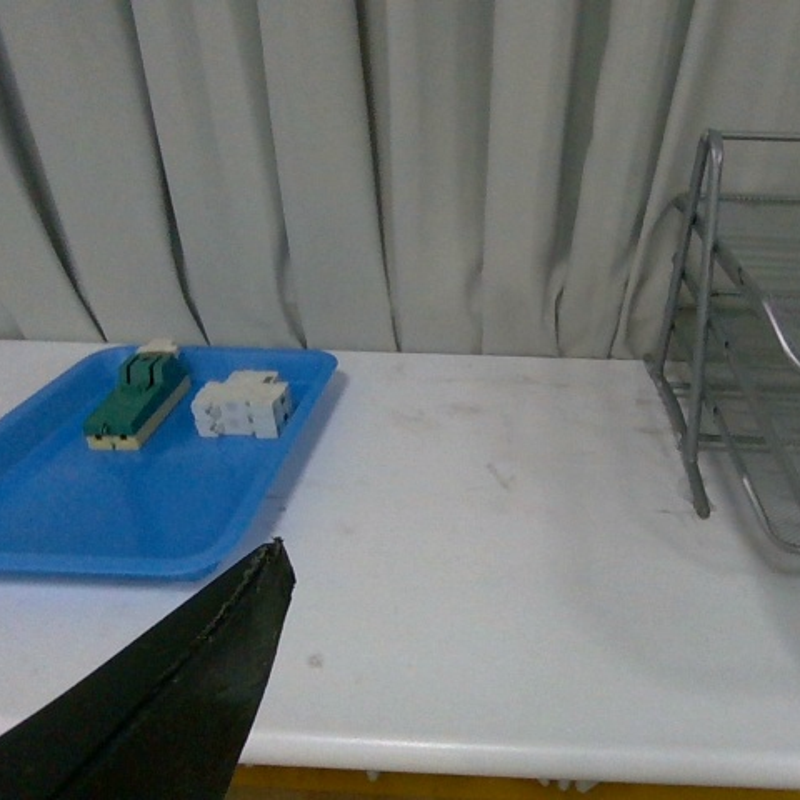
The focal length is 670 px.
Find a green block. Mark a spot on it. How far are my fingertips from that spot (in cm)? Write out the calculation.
Where the fingertips would meet: pixel (554, 550), depth ≈ 10.2 cm
Green block: pixel (137, 400), depth ≈ 59.2 cm
Ahead = object depth − fingertip depth = 59.2 − 10.2 = 49.0 cm
Right of the fingertips ≈ -33.0 cm
Down from the fingertips ≈ -2.9 cm
Total distance = √(ahead² + right² + down²) = √(49.0² + (-33.0)² + (-2.9)²) = 59.1 cm
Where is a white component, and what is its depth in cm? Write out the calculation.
Location: (242, 407)
Edge pixels: (192, 405), (290, 405)
Apparent size = 290 − 192 = 98 px
True size ≈ 8.3 cm
Distance = focal length × true size / apparent size = 670 × 8.3 / 98 = 56.7 cm
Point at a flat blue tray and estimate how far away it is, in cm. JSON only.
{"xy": [62, 500], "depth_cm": 52.3}
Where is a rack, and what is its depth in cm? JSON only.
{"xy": [765, 319], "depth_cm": 41.0}
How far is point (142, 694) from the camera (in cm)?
6.8
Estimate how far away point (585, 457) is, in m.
0.587
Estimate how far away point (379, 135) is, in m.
0.622
